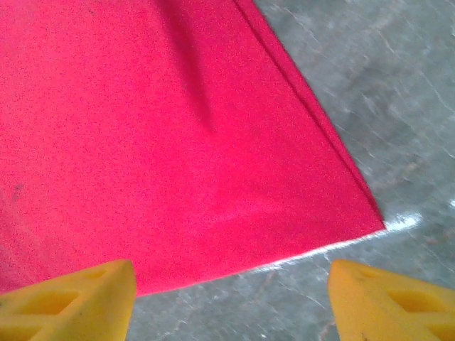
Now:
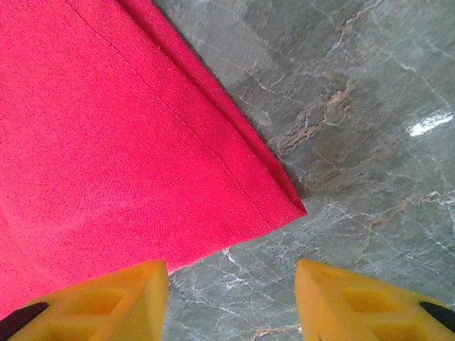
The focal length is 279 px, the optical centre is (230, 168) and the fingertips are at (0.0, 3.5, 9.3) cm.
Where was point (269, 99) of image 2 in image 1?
[373, 162]
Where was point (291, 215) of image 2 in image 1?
[376, 229]
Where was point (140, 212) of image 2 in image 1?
[276, 215]
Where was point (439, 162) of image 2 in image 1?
out of view
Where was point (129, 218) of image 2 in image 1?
[266, 218]
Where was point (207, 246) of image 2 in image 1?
[318, 242]
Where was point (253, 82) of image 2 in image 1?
[365, 151]
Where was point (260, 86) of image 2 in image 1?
[369, 154]
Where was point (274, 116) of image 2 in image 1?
[374, 171]
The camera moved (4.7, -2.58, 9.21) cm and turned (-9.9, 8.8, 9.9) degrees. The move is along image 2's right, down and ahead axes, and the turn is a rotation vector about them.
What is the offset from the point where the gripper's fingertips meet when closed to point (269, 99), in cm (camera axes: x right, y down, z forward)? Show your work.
In image 1: (373, 162)
Lens distortion: too large to triangulate
Depth ≈ 9.4 cm
Right of the camera = (x − centre x) × depth ÷ focal length = (269 − 230) × 9.4 ÷ 279 = 1.3 cm
Down from the camera = (y − centre y) × depth ÷ focal length = (99 − 168) × 9.4 ÷ 279 = -2.3 cm
Offset = (right, down, depth) − fingertips = (1.3, -2.3, 9.4) − (0.0, 3.5, 9.3) = (1.3, -5.8, 0.1) cm
If I closed now, would that point be between the fingertips? no
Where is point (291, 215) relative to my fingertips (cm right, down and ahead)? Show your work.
In image 1: (376, 229)
Lens distortion: small
Corrected for the turn = (376, 229) rotated by (9.9, -8.8, -9.9) degrees = (327, 157)
Disparity in y = 157 − 215 = -58 px
Pixels from centre = 157 − 168 = -11 px
Depth = (focal length × move down − pixels from centre × move ahead) ÷ disparity = (279 × (-2.58) − (-11) × 9.21) ÷ (-58) = (-719.82 − (-101.31)) ÷ (-58) = -618.51 ÷ (-58) = 10.7 cm
Right of the camera = (x − centre x) × depth ÷ focal length = (291 − 230) × 10.7 ÷ 279 = 2.3 cm
Down from the camera = (y − centre y) × depth ÷ focal length = (215 − 168) × 10.7 ÷ 279 = 1.8 cm
Offset = (right, down, depth) − fingertips = (2.3, 1.8, 10.7) − (0.0, 3.5, 9.3) = (2.3, -1.7, 1.4) cm
If I closed now, would that point be between the fingertips? no
